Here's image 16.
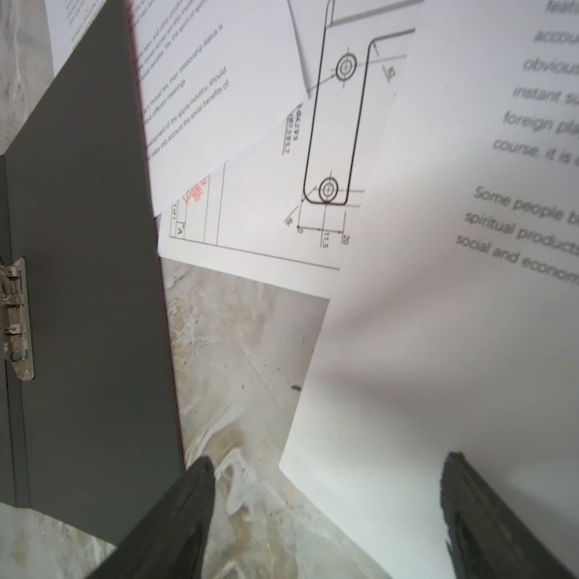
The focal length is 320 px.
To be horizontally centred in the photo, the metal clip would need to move right.
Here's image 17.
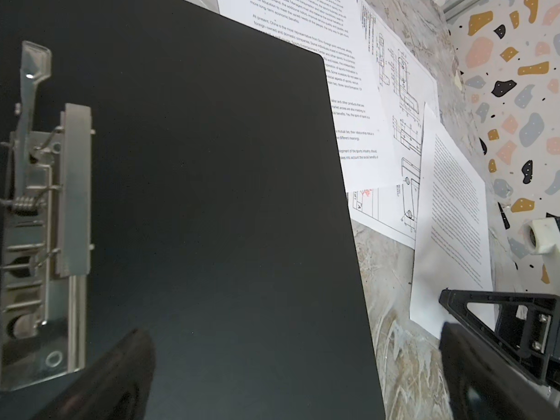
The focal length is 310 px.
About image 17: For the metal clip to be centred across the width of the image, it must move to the right.
